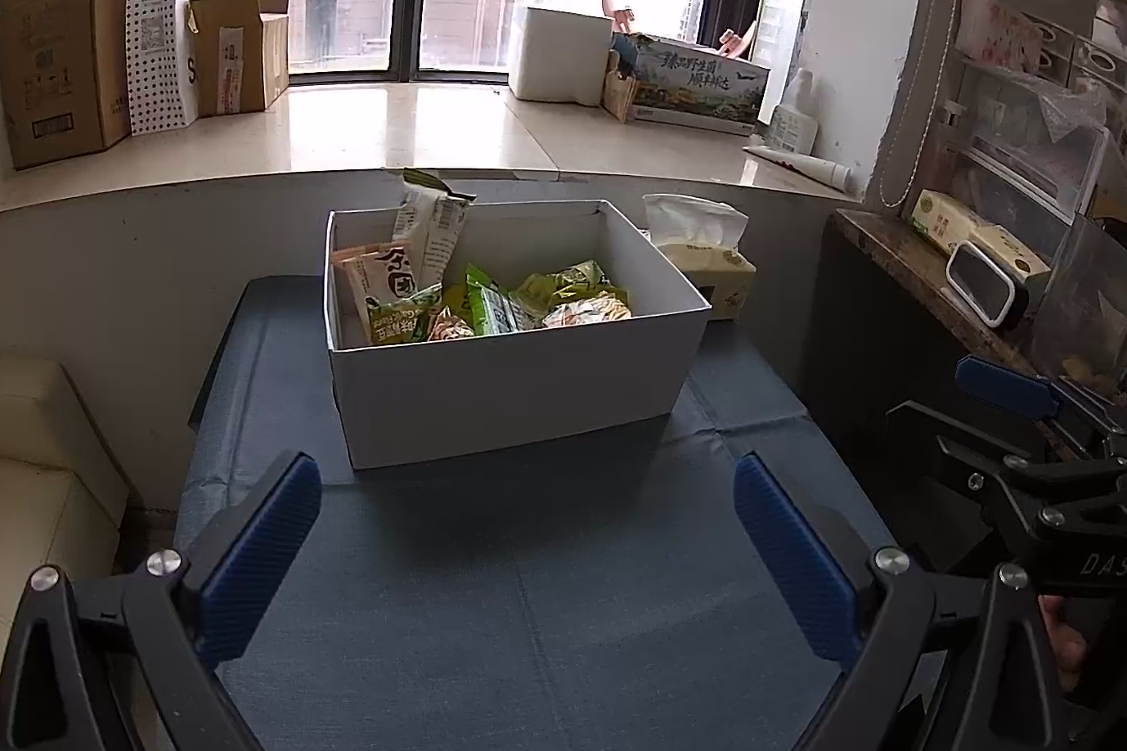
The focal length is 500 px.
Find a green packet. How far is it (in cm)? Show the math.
Location: (406, 319)
Edge pixels: (368, 318), (437, 312)
Size in pixels = √((437 - 368)² + (318 - 312)²) = 69 px
Real size ≈ 5.3 cm
Distance from the camera = focal length × real size / size in pixels = 500 × 5.3 / 69 = 38.4 cm
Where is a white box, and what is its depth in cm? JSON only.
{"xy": [487, 393], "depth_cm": 34.8}
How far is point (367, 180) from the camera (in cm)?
51.9
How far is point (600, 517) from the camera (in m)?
0.349
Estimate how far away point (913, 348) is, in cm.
102.9
